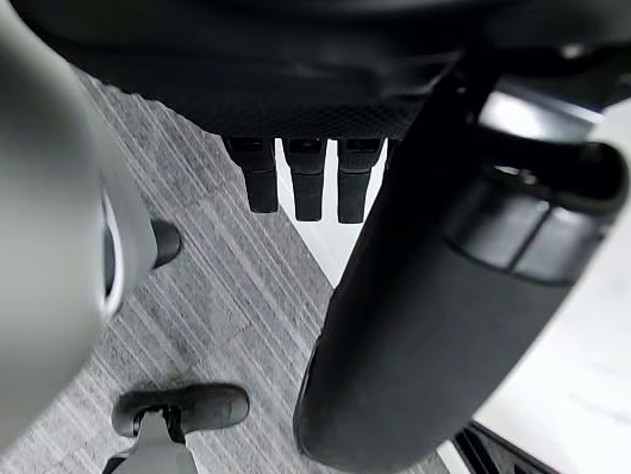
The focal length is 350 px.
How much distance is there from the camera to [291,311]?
1.906ft

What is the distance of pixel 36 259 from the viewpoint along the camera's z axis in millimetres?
141

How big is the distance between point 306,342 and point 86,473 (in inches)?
14.28

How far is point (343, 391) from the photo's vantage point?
0.059m

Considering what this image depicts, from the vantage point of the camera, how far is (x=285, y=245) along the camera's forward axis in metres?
0.582

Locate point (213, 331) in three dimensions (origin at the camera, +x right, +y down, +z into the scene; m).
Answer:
(-0.155, 0.145, 0.548)

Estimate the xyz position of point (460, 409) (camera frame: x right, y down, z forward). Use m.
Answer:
(0.024, 0.028, 0.057)

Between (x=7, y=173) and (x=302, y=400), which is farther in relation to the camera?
(x=7, y=173)

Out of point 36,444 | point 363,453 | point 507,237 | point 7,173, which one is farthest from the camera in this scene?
point 36,444

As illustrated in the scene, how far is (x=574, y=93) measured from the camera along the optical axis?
0.139 feet

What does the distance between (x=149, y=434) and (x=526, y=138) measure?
544 millimetres

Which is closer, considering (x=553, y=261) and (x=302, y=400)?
(x=553, y=261)

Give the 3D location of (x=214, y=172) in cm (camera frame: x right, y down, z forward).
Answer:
(-15.4, -10.1, 55.7)

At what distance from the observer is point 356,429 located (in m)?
0.063

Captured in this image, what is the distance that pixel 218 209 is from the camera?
1.824ft

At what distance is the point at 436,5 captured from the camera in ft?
0.136

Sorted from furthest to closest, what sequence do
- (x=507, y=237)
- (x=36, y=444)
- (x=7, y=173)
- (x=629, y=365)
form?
(x=36, y=444), (x=629, y=365), (x=7, y=173), (x=507, y=237)

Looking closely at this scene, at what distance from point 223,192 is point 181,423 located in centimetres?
34.8

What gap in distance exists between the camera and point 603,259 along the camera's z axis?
14.9cm

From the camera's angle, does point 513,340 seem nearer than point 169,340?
Yes

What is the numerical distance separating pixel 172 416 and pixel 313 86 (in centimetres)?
57.0

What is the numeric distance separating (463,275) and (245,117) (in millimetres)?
55
